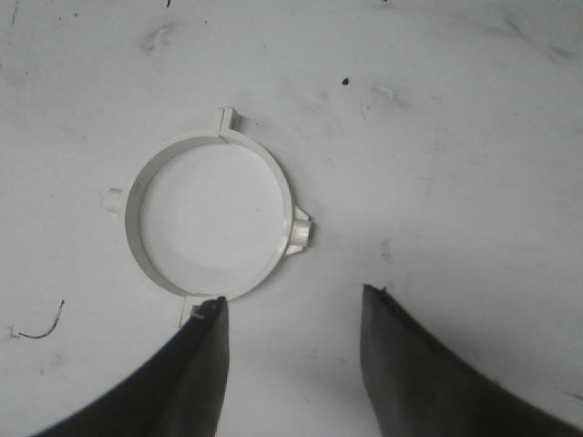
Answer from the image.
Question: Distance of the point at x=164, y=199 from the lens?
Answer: roughly 324 millimetres

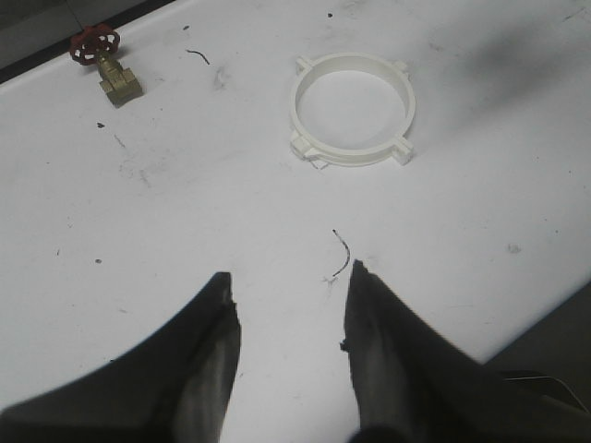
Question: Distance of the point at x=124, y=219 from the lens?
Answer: roughly 408 millimetres

